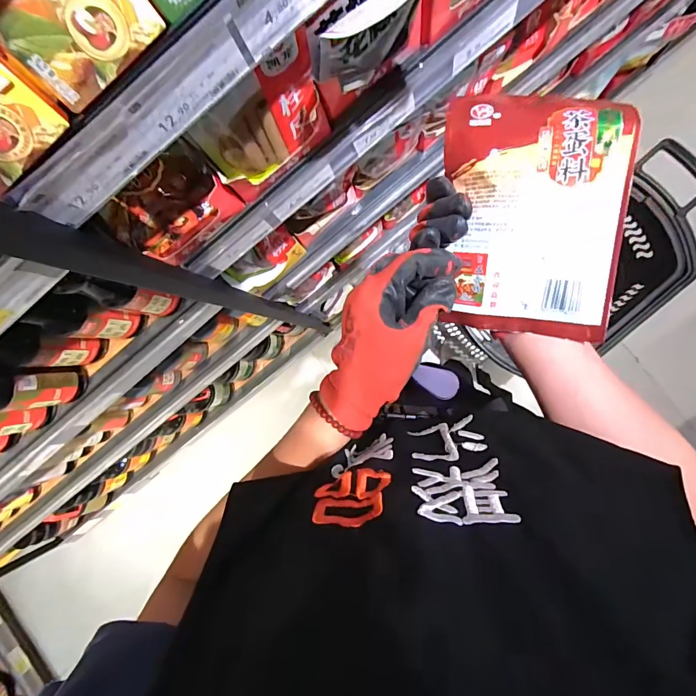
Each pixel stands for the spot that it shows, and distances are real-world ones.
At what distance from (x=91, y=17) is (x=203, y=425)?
3.672 feet

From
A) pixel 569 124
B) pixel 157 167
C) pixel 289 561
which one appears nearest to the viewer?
pixel 289 561

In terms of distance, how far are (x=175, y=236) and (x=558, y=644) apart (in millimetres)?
485

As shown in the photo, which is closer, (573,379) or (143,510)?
(573,379)

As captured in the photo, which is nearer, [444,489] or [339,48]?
[444,489]

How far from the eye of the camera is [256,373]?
1.209 metres

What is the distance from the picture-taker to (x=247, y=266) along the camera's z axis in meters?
0.742

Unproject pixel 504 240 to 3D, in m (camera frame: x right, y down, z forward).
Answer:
(0.118, -0.081, 0.301)

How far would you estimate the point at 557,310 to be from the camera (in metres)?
0.303

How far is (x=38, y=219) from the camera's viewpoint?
30.2cm

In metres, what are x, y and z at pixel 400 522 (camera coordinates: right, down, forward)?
(0.029, 0.095, 0.215)

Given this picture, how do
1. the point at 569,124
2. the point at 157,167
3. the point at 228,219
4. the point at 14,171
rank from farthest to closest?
1. the point at 228,219
2. the point at 157,167
3. the point at 569,124
4. the point at 14,171

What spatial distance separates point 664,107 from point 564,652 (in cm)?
173.1

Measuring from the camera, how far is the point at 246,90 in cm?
35.1

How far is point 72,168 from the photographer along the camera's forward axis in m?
0.269

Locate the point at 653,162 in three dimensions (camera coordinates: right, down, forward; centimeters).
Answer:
(66.6, -40.5, 86.6)

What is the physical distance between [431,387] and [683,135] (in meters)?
1.533

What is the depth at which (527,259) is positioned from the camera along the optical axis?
299mm

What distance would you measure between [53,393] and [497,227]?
0.608 meters

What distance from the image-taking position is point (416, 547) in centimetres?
20.1

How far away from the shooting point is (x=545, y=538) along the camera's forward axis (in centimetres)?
19.4

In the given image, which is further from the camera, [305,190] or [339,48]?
[305,190]

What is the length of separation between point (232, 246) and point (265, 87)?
194 millimetres
